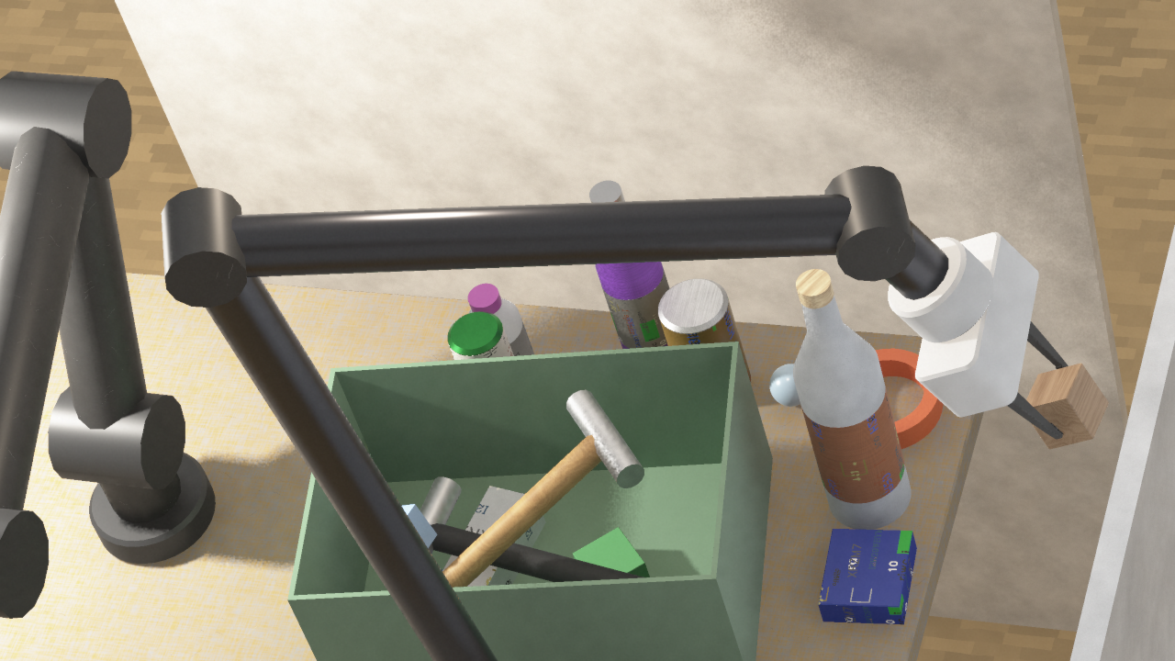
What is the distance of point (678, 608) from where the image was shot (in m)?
3.054

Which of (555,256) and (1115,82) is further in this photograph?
(1115,82)

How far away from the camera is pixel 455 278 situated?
401.6cm

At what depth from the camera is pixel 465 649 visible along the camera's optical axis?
2.898 metres

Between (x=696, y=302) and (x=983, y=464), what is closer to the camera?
(x=696, y=302)

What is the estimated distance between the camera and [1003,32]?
11.324 ft

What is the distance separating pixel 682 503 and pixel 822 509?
0.433 ft

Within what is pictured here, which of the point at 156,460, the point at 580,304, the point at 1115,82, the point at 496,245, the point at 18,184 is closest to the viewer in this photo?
the point at 496,245

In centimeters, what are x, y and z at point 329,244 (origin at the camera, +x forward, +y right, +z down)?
(254.2, -18.4, -6.1)

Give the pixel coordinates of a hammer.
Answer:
(553, 487)

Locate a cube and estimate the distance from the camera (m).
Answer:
(1068,404), 2.756 m

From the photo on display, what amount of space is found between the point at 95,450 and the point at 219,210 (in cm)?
80.8

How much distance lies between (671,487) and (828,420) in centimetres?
24.3

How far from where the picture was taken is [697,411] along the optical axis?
10.682 ft

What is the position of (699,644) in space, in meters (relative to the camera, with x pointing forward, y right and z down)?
(3.093, 0.096, 0.271)

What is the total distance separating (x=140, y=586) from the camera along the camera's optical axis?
11.072 ft

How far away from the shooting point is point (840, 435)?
3.126 metres

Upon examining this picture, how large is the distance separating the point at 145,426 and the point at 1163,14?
2020 millimetres

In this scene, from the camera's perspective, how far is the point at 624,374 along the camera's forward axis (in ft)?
10.578
